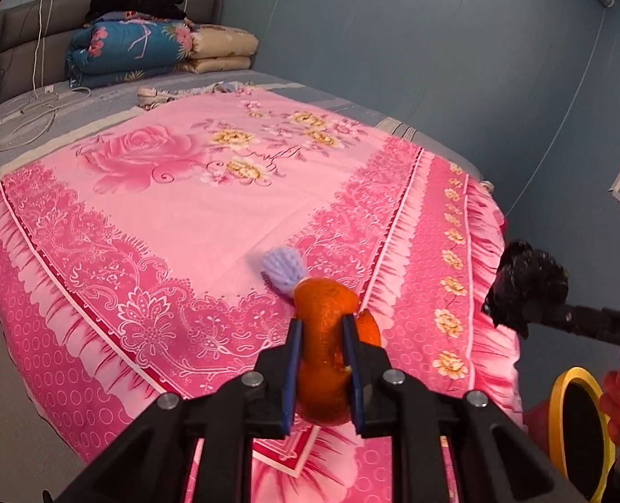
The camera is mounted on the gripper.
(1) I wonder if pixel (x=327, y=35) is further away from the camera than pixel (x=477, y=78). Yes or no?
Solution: yes
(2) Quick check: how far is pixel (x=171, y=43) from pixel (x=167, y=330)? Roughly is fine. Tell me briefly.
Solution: Between pixel (x=171, y=43) and pixel (x=167, y=330), the distance is 144 centimeters.
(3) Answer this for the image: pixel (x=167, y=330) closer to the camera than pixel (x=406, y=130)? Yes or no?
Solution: yes
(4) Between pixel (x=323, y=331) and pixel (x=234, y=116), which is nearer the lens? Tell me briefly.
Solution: Of pixel (x=323, y=331) and pixel (x=234, y=116), the one nearer the lens is pixel (x=323, y=331).
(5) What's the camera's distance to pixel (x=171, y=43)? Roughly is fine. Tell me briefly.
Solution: Pixel (x=171, y=43) is at a depth of 95 centimeters.
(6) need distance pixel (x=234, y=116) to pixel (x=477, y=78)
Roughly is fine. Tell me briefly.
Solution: Going straight from pixel (x=234, y=116) to pixel (x=477, y=78) covers 140 centimeters.
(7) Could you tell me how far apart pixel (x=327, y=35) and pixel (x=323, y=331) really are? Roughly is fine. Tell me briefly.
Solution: Between pixel (x=327, y=35) and pixel (x=323, y=331), the distance is 195 centimeters.
